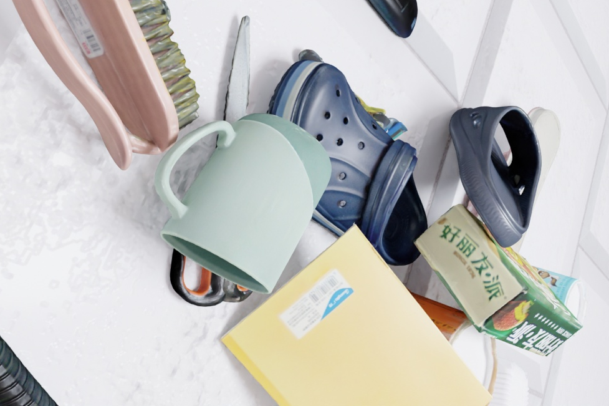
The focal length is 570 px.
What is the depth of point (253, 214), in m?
0.354
